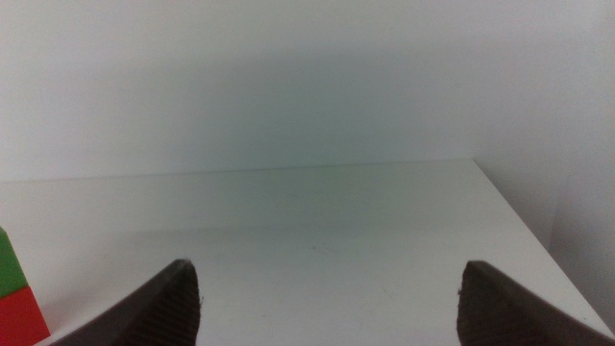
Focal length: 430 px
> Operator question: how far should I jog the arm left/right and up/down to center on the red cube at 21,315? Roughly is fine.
left by 9 inches, down by 6 inches
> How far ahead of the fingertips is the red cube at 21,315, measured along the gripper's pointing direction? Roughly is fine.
7 inches
